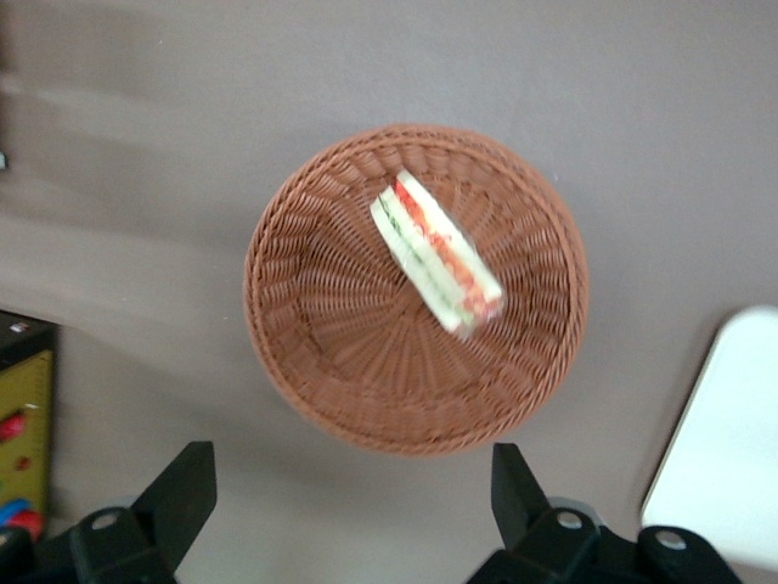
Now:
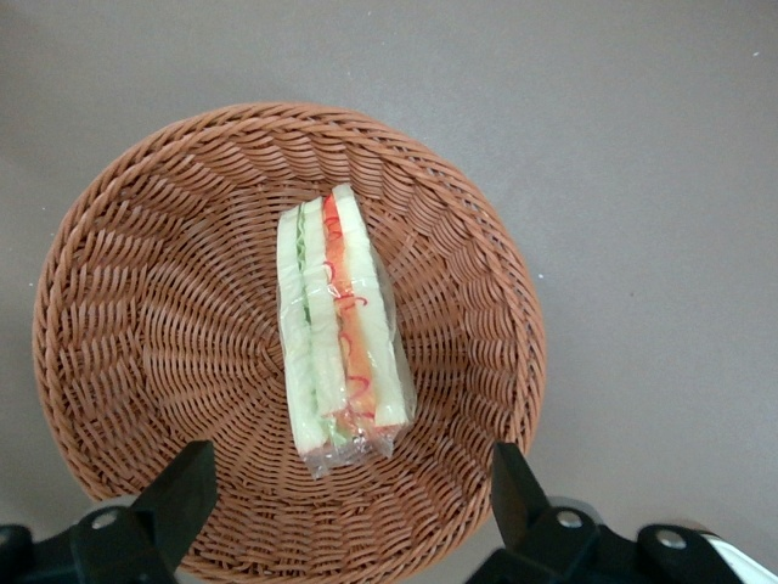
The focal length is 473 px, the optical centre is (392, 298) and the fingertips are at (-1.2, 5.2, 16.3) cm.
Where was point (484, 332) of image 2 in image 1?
[530, 229]
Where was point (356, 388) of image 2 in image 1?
[466, 286]
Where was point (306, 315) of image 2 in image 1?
[419, 259]
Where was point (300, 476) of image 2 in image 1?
[443, 374]
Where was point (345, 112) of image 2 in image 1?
[389, 127]
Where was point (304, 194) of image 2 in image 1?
[377, 187]
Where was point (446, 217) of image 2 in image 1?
[477, 165]
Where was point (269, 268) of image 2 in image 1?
[374, 244]
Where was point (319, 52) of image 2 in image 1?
[349, 90]
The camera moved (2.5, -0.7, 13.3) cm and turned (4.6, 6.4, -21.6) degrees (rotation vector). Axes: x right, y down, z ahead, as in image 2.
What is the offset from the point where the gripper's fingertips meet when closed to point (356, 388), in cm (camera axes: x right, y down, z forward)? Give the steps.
In image 1: (466, 286)
Lens distortion: small
Corrected for the turn = (466, 286) rotated by (-4.6, -6.4, 21.6) degrees = (406, 341)
Disparity in x = 406 − 356 = 50 px
Pixels from centre = 406 − 392 = 14 px
Depth = (focal length × move right − pixels from centre × move ahead) ÷ disparity = (473 × 2.5 − 14 × 13.3) ÷ 50 = (1182.5 − 186.2) ÷ 50 = 996.3 ÷ 50 = 19.9 cm
Right of the camera = (x − centre x) × depth ÷ focal length = (356 − 392) × 19.9 ÷ 473 = -1.5 cm
Down from the camera = (y − centre y) × depth ÷ focal length = (388 − 298) × 19.9 ÷ 473 = 3.8 cm
From the fingertips = (right, down, depth) − fingertips = (-1.5, 3.8, 19.9) − (-1.2, 5.2, 16.3) = (-0.3, -1.4, 3.6) cm
Would the fingertips close on that exact spot? no
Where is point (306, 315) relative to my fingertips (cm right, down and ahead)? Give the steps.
In image 1: (419, 259)
Lens distortion: small
Corrected for the turn = (419, 259) rotated by (-4.6, -6.4, 21.6) degrees = (373, 299)
Disparity in x = 373 − 306 = 67 px
Pixels from centre = 373 − 392 = -19 px
Depth = (focal length × move right − pixels from centre × move ahead) ÷ disparity = (473 × 2.5 − (-19) × 13.3) ÷ 67 = (1182.5 − (-252.7)) ÷ 67 = 1435.2 ÷ 67 = 21.4 cm
Right of the camera = (x − centre x) × depth ÷ focal length = (306 − 392) × 21.4 ÷ 473 = -3.9 cm
Down from the camera = (y − centre y) × depth ÷ focal length = (315 − 298) × 21.4 ÷ 473 = 0.8 cm
From the fingertips = (right, down, depth) − fingertips = (-3.9, 0.8, 21.4) − (-1.2, 5.2, 16.3) = (-2.7, -4.4, 5.1) cm
Would the fingertips close on that exact spot? no
